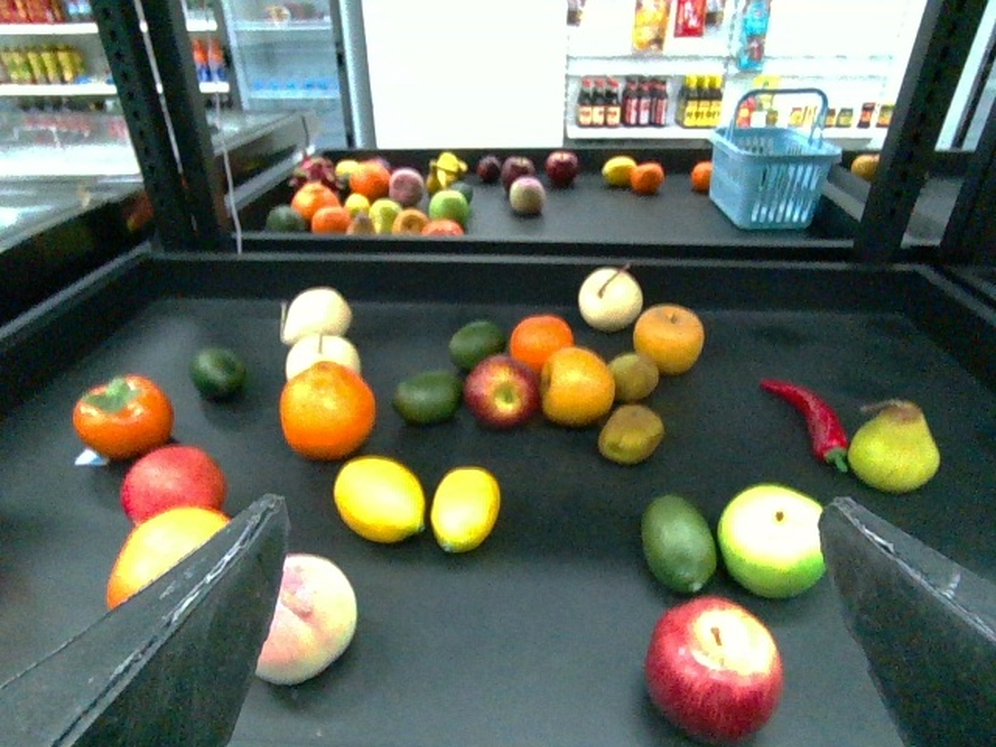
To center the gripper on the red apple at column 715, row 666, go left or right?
right
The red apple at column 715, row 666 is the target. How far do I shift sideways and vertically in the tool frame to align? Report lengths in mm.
right: 119, down: 259
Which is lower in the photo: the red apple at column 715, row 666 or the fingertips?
the red apple at column 715, row 666
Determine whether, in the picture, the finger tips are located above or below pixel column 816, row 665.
above
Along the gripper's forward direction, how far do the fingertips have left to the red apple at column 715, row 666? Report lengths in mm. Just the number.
155
